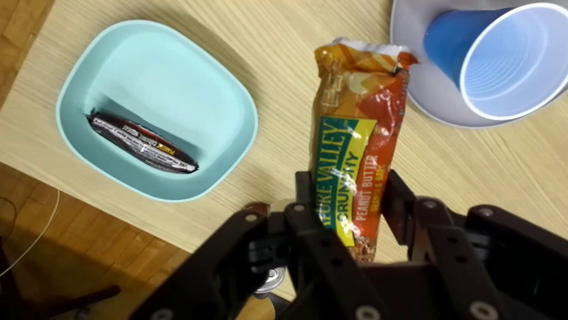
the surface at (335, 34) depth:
350 millimeters
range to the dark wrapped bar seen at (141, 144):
358 millimeters
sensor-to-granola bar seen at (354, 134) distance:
137 millimeters
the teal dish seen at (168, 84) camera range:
356 millimeters
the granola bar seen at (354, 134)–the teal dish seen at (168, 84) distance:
280 millimeters
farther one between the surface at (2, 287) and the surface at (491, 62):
the surface at (2, 287)
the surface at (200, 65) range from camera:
350 millimeters
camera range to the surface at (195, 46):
313 millimeters
